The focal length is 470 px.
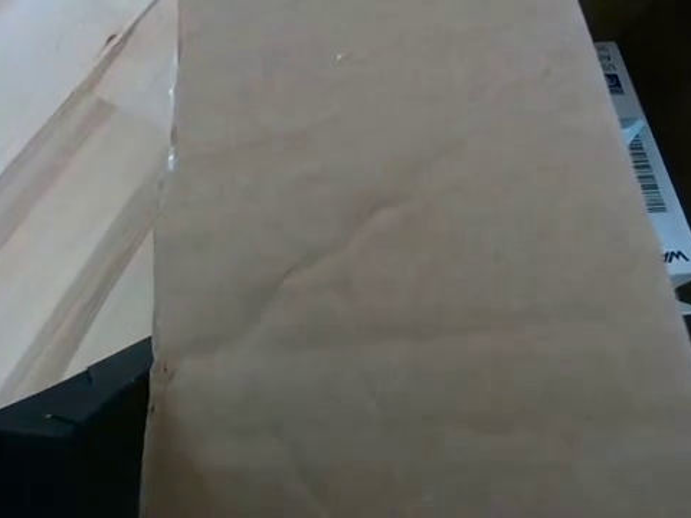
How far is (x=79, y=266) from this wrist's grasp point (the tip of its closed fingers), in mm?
111

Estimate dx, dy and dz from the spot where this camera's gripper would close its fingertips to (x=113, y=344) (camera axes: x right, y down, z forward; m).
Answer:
(-0.082, 0.009, 0.044)

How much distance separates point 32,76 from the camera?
18.3cm

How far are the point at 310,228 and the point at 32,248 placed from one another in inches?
5.31

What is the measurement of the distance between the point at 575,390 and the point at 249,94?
0.068 metres

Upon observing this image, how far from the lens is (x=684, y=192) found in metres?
0.227

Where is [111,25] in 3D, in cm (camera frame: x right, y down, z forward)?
(-10.8, -10.8, 20.6)

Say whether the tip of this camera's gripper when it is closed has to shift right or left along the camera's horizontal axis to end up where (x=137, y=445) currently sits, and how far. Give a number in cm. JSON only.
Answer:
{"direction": "left", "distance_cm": 3.3}

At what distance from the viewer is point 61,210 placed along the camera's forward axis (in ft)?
0.543

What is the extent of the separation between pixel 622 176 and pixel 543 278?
21 millimetres

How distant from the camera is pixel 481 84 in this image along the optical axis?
7.9 centimetres

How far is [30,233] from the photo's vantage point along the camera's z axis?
158 millimetres

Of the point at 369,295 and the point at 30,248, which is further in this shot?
the point at 30,248

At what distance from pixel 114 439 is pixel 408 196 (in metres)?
0.056

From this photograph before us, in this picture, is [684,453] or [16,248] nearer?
[684,453]

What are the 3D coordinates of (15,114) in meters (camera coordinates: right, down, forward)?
(-0.131, -0.057, 0.174)

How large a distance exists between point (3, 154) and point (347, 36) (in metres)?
0.154

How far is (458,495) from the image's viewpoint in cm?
6.2

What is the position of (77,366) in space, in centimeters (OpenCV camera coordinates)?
(-8.9, 3.6, 14.7)

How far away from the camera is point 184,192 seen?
76 millimetres

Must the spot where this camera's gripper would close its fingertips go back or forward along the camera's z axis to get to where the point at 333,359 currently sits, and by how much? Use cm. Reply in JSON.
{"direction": "back", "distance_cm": 4.2}

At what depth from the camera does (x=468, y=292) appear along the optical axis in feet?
0.228

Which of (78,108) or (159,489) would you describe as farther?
(78,108)

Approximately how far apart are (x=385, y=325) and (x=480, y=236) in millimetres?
20

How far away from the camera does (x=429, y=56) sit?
0.081m
